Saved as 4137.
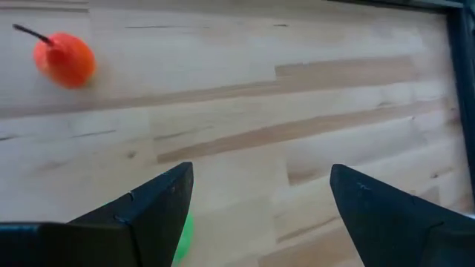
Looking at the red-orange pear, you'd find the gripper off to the right in this shot.
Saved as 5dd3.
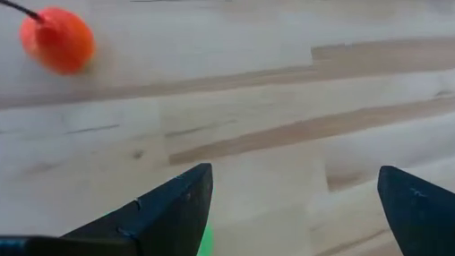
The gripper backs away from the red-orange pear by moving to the right.
